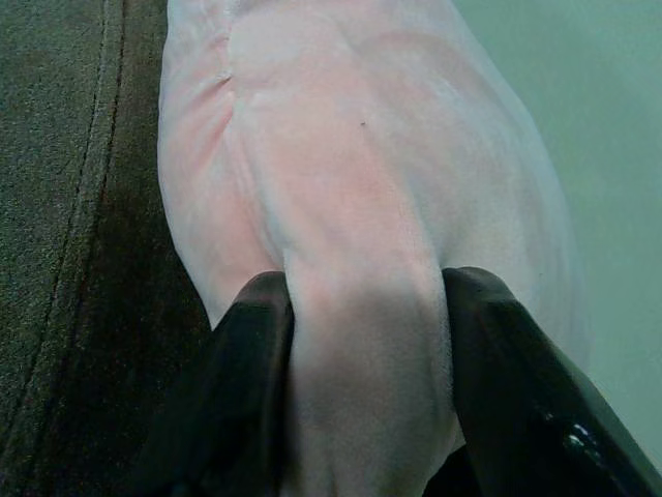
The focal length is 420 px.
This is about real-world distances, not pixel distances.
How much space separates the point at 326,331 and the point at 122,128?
0.443 ft

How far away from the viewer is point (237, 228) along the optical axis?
110 mm

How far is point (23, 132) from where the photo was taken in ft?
0.507

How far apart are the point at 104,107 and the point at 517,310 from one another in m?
0.168

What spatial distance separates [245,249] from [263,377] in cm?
5.3

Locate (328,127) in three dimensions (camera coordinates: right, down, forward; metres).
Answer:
(-0.001, -0.030, 0.104)

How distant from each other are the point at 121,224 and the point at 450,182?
0.116 m

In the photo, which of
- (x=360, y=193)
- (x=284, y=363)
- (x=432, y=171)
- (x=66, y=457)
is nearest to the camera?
(x=284, y=363)

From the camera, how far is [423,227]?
89mm

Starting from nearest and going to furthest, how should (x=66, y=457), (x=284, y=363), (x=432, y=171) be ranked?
(x=284, y=363) → (x=432, y=171) → (x=66, y=457)

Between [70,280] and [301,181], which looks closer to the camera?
[301,181]

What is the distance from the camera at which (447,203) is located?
111mm

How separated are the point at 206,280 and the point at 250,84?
5.8 centimetres

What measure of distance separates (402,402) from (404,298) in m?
0.019

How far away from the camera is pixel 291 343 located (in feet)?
0.243

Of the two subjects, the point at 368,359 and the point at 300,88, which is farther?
the point at 300,88

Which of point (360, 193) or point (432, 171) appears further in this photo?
point (432, 171)

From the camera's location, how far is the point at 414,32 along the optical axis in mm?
136

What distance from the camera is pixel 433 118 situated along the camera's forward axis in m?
0.121

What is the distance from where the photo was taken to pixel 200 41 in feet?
0.477

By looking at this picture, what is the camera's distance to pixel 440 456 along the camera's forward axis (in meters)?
0.084

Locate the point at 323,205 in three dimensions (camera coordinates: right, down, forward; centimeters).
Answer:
(-0.2, -0.9, 9.1)

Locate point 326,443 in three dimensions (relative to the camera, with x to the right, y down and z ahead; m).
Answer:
(-0.001, 0.033, 0.073)
